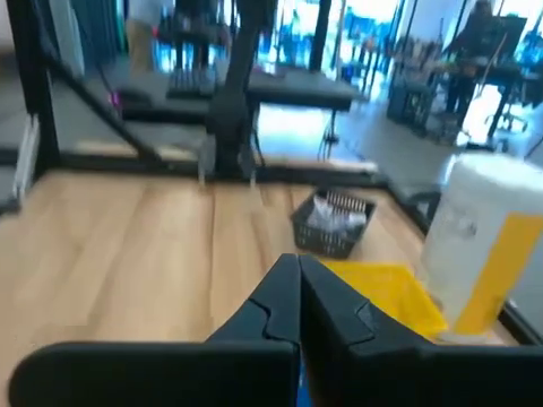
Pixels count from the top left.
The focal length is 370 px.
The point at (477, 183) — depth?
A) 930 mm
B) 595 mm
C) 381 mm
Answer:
C)
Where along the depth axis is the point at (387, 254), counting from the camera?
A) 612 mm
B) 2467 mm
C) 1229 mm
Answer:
A)
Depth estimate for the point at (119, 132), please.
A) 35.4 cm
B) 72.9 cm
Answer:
B)
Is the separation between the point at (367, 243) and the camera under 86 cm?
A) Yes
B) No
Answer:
A)
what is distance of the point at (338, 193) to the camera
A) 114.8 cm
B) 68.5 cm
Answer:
B)
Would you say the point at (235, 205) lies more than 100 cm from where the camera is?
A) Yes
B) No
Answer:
B)
